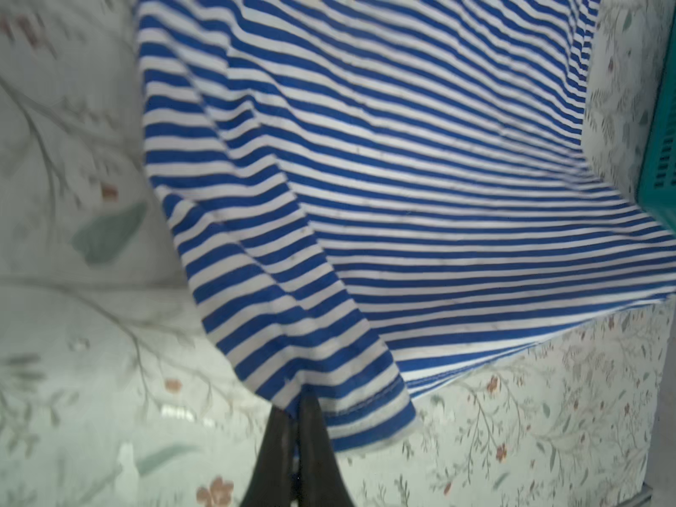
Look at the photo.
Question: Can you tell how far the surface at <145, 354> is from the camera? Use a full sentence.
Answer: Looking through the camera, the surface at <145, 354> is about 4.6 inches away.

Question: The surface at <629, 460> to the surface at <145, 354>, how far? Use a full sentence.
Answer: The distance separating the surface at <629, 460> and the surface at <145, 354> is roughly 26.3 inches.

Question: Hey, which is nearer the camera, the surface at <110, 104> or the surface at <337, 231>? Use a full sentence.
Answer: Between the surface at <110, 104> and the surface at <337, 231>, the one closer to the camera is the surface at <110, 104>.

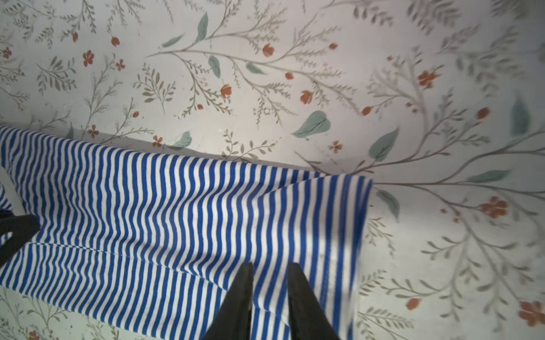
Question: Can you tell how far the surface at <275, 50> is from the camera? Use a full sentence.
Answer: Looking through the camera, the surface at <275, 50> is about 7.0 inches away.

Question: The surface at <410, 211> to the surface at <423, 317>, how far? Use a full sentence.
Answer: The distance separating the surface at <410, 211> and the surface at <423, 317> is roughly 3.2 inches.

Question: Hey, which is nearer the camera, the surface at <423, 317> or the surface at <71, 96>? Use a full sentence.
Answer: Between the surface at <423, 317> and the surface at <71, 96>, the one closer to the camera is the surface at <423, 317>.

